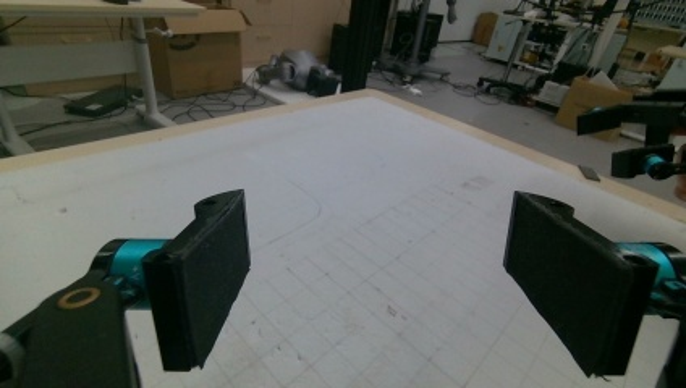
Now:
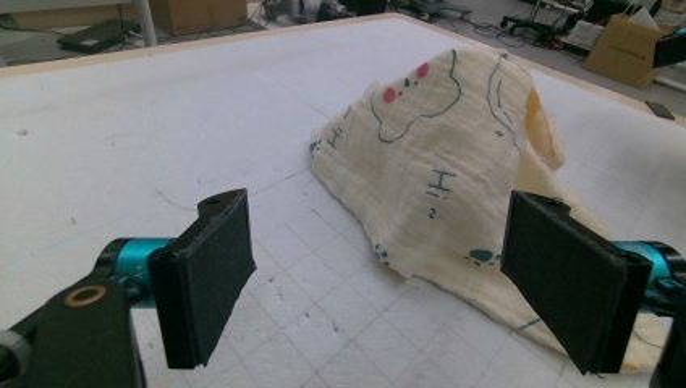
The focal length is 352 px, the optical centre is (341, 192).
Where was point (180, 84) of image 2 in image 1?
[185, 165]
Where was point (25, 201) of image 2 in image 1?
[69, 265]
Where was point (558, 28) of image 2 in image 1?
[530, 87]
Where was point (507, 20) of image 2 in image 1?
[483, 80]
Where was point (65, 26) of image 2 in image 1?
[71, 92]
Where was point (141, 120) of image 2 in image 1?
[154, 197]
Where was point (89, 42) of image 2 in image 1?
[94, 107]
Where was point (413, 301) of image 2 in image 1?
[359, 337]
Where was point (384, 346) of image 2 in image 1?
[334, 370]
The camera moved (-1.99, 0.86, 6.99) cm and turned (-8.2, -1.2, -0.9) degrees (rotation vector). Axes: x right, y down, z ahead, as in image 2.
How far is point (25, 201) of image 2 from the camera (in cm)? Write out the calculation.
Same point in image 1: (69, 265)
Lens distortion: small
Without the rotation = (69, 265) rotated by (8.2, 1.2, 0.9) degrees = (85, 209)
Shift in x = 85 − 25 = 60 px
Pixels from centre = 85 − 341 = -256 px
Depth = (focal length × move right − pixels from centre × move ahead) ÷ shift = (352 × (-1.99) − (-256) × 6.99) ÷ 60 = (-700.48 − (-1789.44)) ÷ 60 = 1088.96 ÷ 60 = 18.1 cm
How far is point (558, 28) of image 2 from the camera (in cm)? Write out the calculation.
Same point in image 1: (530, 87)
Lens distortion: small
Without the rotation = (530, 87) rotated by (8.2, 1.2, 0.9) degrees = (553, 31)
Shift in x = 553 − 558 = -5 px, too small to triangulate
Estimated depth ≈ 292.7 cm
